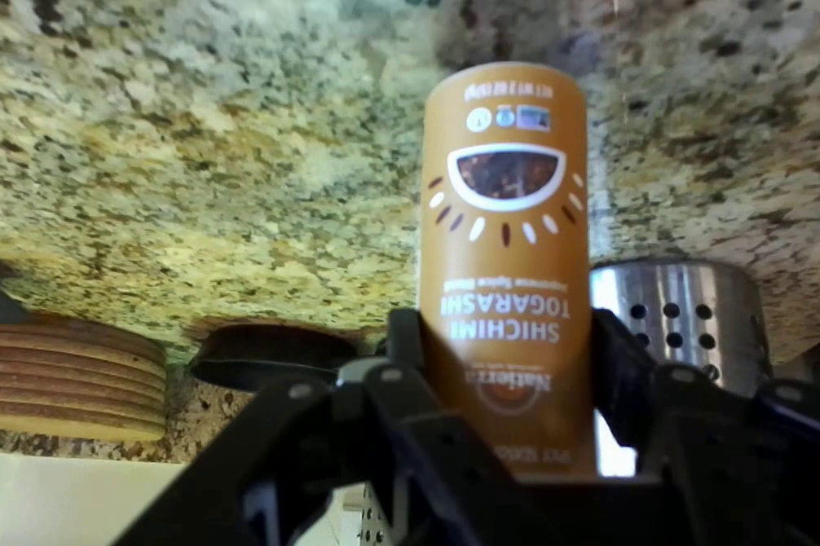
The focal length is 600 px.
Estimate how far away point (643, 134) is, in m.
0.217
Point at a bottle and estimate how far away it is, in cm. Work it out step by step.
Location: (504, 245)
Opposite edges: (418, 276), (589, 270)
Apparent size = √((589 - 418)² + (276 - 270)²) = 171 px
Actual size ≈ 4.5 cm
Depth = focal length · actual size / apparent size = 600 · 4.5 / 171 = 15.8 cm
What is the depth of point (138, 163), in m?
0.256
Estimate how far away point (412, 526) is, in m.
0.102
